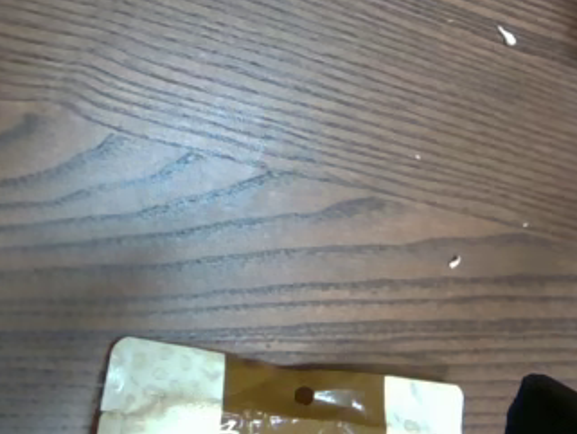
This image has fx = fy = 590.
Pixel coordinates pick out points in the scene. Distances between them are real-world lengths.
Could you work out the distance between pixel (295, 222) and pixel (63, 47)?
Roughly 11.3 centimetres.
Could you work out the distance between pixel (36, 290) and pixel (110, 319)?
Roughly 2.9 centimetres.
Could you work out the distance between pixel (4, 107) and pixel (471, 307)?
Roughly 21.8 centimetres.
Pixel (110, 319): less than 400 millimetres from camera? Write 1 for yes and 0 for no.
1
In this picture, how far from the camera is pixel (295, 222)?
Roughly 24.3 centimetres.
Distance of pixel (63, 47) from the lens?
Roughly 20.2 centimetres.
